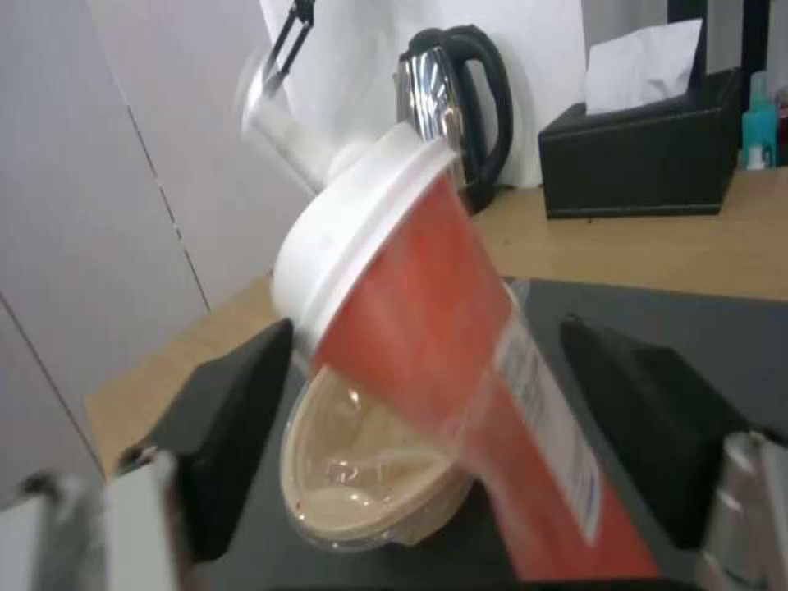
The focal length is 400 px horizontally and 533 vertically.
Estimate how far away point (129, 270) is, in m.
1.094
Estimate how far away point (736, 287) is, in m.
0.349
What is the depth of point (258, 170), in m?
1.228
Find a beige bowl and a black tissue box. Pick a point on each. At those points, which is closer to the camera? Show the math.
Beige bowl: at (368, 483), depth ≈ 22.5 cm
Black tissue box: at (661, 158), depth ≈ 46.3 cm
Comparison: 22.5 < 46.3
Closer: beige bowl
